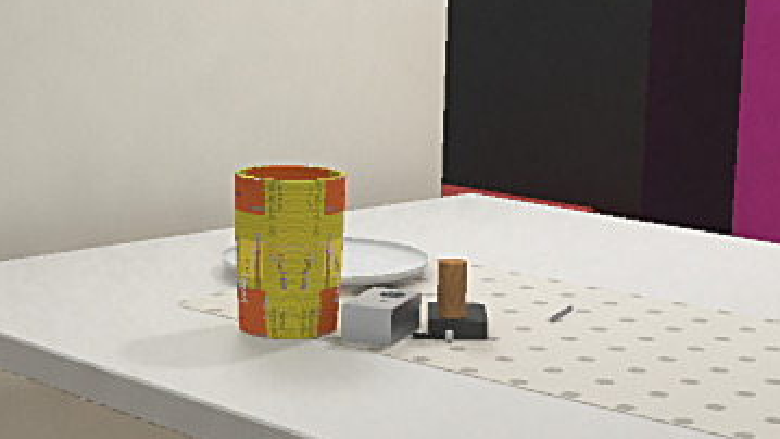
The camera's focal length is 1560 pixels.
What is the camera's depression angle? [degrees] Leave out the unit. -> 10
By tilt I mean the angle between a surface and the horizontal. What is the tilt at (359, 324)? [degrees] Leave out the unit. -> 90
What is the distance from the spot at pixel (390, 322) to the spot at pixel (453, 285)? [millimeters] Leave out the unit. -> 63
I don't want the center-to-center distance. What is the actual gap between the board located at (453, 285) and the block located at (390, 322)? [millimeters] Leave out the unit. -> 5
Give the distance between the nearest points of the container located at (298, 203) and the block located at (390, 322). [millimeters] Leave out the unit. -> 14
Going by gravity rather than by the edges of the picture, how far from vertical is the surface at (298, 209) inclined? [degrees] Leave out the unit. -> 1
